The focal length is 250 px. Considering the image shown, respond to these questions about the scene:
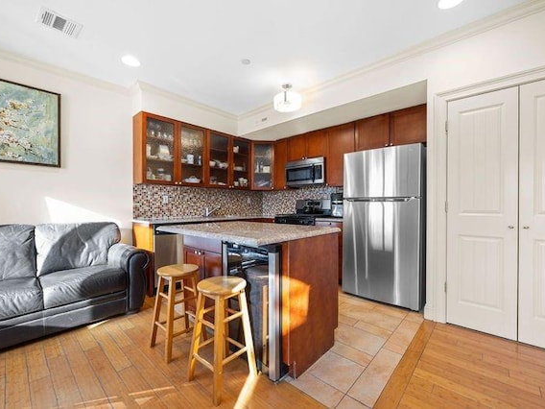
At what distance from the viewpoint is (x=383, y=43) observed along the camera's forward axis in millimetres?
2328

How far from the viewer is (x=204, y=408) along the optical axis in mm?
1340

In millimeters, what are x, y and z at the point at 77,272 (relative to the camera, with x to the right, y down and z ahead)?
(-1839, 638, 2381)

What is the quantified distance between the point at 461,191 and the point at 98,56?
3.82m

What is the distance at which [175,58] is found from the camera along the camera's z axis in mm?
2649

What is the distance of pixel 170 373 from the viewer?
5.35 ft

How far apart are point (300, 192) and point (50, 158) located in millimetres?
3386

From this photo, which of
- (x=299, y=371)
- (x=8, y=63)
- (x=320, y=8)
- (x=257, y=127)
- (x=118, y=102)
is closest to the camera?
(x=299, y=371)

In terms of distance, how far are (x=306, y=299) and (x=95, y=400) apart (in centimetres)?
133

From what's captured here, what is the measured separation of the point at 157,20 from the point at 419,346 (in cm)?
339

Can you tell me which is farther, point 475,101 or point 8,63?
point 8,63

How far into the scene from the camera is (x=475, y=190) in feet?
7.00

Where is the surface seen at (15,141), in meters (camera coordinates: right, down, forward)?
(-2.60, -0.64, 2.58)

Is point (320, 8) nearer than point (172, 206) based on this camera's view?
Yes

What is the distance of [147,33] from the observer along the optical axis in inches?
88.8

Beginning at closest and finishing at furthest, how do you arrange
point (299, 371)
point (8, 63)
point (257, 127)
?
point (299, 371)
point (8, 63)
point (257, 127)

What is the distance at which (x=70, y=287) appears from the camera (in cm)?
215

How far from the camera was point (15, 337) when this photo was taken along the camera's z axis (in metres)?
1.91

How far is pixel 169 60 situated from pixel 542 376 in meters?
4.04

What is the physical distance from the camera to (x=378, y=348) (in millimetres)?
1895

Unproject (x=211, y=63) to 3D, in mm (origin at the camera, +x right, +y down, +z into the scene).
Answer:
(-663, -1548, 2739)

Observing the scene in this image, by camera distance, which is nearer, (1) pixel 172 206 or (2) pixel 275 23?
(2) pixel 275 23

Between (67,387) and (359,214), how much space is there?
2.80 m
